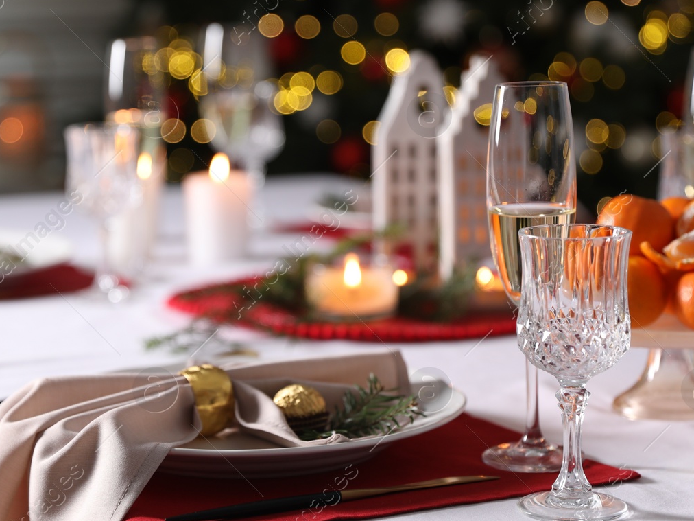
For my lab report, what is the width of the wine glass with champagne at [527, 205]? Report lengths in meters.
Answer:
About 0.049 m.
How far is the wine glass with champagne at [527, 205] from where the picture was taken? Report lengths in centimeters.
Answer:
About 103.2 cm.
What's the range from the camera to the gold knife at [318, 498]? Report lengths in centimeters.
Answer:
About 93.9 cm.
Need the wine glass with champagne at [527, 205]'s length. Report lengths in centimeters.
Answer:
About 23.0 cm.
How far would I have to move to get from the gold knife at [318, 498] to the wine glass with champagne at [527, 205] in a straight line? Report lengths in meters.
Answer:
About 0.225 m.
